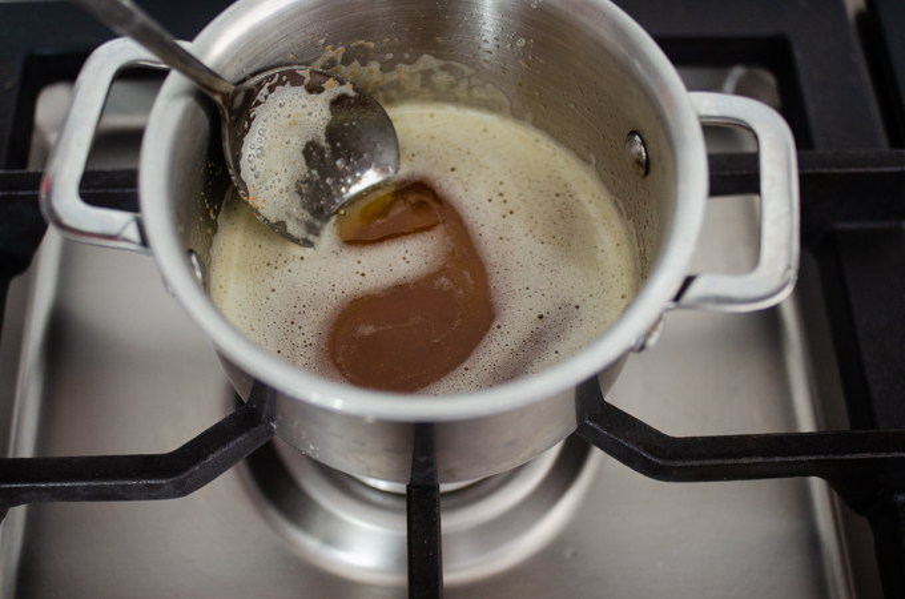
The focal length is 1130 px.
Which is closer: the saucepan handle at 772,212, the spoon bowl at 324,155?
The saucepan handle.
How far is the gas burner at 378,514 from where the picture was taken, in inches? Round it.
Roughly 15 inches.
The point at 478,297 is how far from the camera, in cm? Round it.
Roughly 40 centimeters.
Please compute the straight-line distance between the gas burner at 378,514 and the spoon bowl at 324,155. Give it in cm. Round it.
Roughly 13 centimeters.
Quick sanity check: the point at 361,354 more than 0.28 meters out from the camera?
Yes.
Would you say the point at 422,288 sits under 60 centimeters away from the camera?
Yes.
